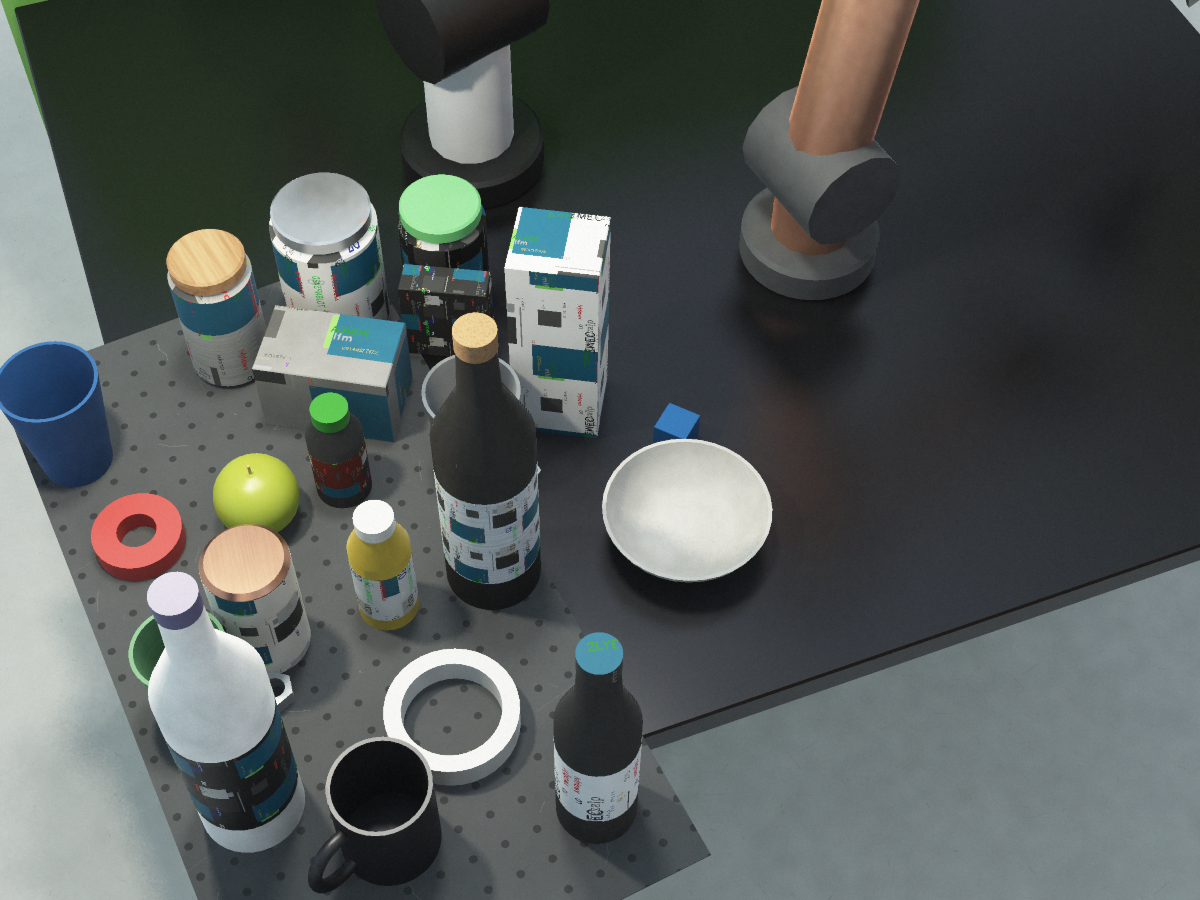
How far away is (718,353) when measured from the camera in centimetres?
149.5

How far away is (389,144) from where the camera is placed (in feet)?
5.39

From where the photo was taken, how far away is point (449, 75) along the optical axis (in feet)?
4.81

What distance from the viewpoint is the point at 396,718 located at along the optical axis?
125.8 centimetres

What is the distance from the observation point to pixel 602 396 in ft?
4.74

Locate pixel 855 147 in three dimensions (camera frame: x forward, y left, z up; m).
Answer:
(1.418, -0.214, 0.253)

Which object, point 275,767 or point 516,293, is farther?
point 516,293

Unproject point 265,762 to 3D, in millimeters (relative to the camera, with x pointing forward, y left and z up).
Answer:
(1132, 224, -209)

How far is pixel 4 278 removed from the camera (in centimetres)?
240.5

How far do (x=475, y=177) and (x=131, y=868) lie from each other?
89.4 centimetres

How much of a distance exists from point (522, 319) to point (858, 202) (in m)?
0.33

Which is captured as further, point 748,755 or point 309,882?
point 748,755

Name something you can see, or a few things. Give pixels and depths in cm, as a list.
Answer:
- block (676, 424): 141.3 cm
- bottle (222, 723): 106.8 cm

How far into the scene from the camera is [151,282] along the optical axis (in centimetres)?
153.7

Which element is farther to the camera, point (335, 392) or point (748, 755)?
point (748, 755)

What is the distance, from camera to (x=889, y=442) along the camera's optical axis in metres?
1.44

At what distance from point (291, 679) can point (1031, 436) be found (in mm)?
650
